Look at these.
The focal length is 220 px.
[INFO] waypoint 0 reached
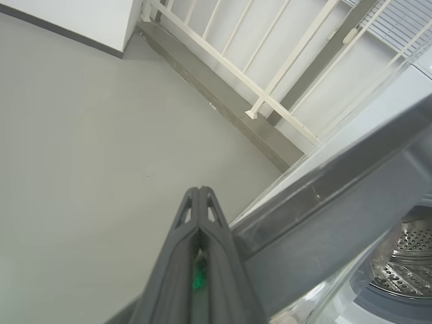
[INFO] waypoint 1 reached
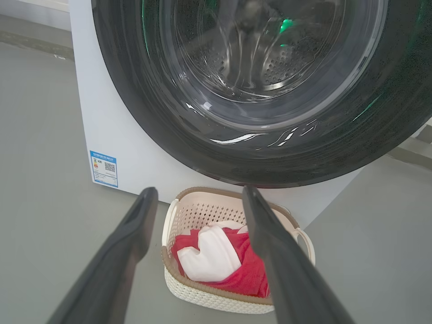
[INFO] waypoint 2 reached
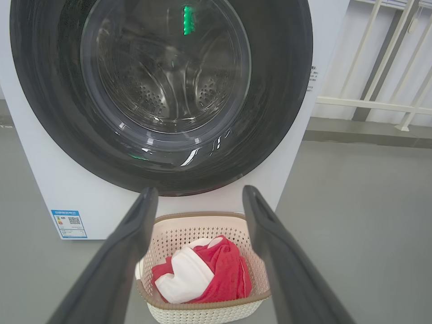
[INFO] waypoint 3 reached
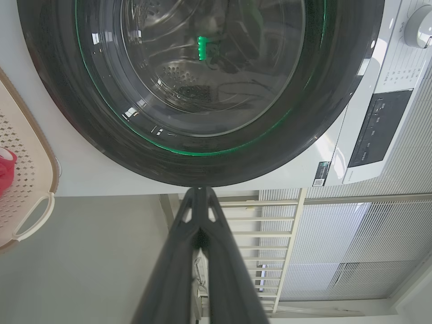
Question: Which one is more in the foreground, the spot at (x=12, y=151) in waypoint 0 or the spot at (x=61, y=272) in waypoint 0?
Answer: Should be the spot at (x=61, y=272) in waypoint 0.

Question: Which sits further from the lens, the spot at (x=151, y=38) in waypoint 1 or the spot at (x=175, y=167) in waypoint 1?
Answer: The spot at (x=175, y=167) in waypoint 1 is the farther one.

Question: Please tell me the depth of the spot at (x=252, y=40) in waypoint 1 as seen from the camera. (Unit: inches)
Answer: The spot at (x=252, y=40) in waypoint 1 sits about 14.1in away.

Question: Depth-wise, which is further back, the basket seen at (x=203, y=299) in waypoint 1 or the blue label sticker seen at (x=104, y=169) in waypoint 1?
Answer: That's the blue label sticker.

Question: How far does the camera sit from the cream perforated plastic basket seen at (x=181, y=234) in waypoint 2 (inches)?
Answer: I'd estimate 21.7in.

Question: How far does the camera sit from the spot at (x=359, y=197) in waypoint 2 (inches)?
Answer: I'd estimate 35.4in.

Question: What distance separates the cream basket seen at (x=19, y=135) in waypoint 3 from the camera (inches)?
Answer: Close to 14.2in.

